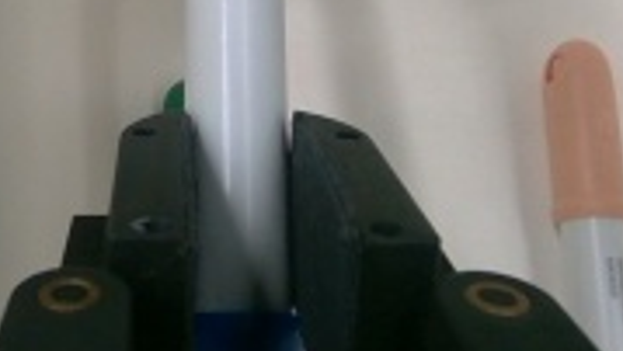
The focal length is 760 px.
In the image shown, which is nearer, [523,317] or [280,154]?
[523,317]

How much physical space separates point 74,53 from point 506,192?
0.395ft

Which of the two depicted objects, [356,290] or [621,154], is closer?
[356,290]

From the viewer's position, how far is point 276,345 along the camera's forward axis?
9.3 centimetres

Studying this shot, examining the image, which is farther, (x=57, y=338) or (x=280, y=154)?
(x=280, y=154)

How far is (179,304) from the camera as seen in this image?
7.4 cm

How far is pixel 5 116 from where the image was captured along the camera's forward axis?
0.362 ft

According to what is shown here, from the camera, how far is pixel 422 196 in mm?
207

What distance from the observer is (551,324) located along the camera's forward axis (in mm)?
71

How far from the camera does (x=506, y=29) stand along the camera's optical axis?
0.215 metres

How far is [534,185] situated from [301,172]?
0.416 ft

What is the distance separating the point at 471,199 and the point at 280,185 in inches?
4.61

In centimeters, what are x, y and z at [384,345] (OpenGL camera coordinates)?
(0.7, -1.7, -7.8)

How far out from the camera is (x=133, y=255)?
0.236 feet

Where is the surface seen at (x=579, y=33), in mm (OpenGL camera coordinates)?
(69, 38, -214)

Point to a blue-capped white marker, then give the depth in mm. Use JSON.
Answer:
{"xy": [234, 15], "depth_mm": 105}

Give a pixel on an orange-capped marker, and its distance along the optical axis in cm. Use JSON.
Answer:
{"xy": [589, 172], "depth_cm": 19.7}

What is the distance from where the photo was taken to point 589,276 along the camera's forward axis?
191 millimetres

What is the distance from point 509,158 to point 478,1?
0.143ft
